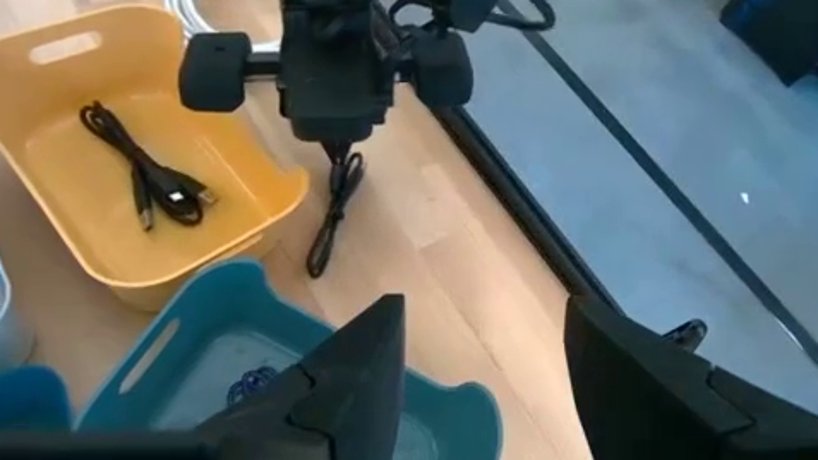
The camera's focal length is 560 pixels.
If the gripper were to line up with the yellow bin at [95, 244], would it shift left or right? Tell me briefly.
From what I can see, left.
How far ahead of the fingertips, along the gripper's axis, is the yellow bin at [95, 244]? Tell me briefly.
Roughly 10.2 in.
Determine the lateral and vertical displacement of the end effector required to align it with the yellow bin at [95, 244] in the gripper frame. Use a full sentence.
The gripper should go 9.8 in to the left and 3.7 in down.
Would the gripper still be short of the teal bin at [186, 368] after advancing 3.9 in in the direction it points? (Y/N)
Y
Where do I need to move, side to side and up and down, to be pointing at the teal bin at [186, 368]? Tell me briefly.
Shift 6.8 in to the left and 6.1 in down.
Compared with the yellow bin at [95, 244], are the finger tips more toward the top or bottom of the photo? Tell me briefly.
The finger tips are closer to the bottom edge than the yellow bin at [95, 244].
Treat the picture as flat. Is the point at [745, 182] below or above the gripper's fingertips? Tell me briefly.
The point at [745, 182] appears above the gripper's fingertips in the picture.
